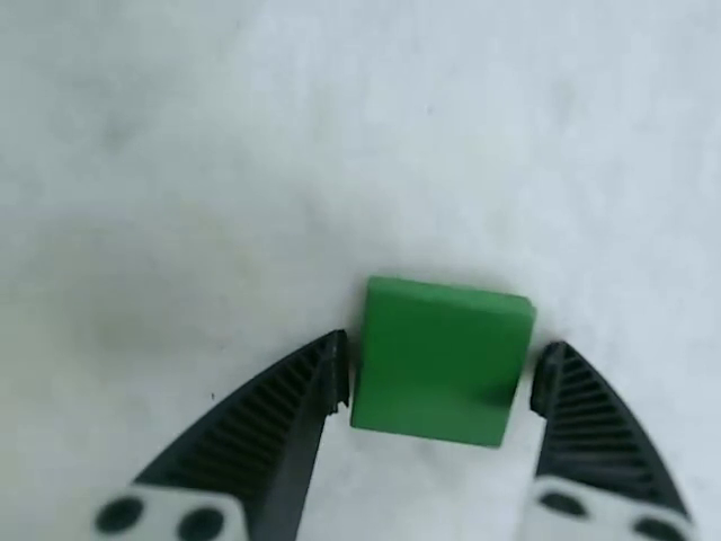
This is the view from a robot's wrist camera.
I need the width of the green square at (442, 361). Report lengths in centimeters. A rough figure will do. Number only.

4

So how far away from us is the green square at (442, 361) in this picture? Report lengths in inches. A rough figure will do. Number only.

4

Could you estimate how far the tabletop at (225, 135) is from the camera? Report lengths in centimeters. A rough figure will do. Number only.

11

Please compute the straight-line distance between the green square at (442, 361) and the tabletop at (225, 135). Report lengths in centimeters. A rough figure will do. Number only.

7

